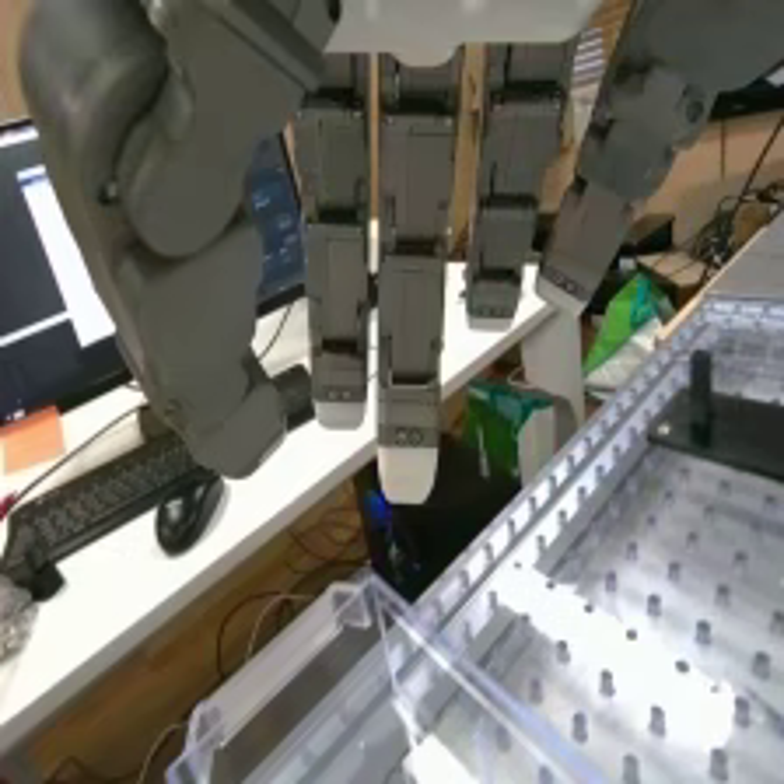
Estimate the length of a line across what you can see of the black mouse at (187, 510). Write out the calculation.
Actual size: about 5.0 cm
Endpoints: (170, 497), (203, 523)
Apparent size = sqrt((203 - 170)^2 + (523 - 497)^2) = 42 px
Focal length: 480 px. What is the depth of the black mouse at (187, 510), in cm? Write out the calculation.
Depth = focal length * actual size / apparent size = 480 * 5.0 / 42 = 57.1 cm
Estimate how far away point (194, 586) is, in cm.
49.9
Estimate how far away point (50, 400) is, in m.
0.733
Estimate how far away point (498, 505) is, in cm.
90.9
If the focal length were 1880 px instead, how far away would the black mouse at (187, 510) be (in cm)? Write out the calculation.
Depth = focal length * actual size / apparent size = 1880 * 5.0 / 42 = 223.8 cm
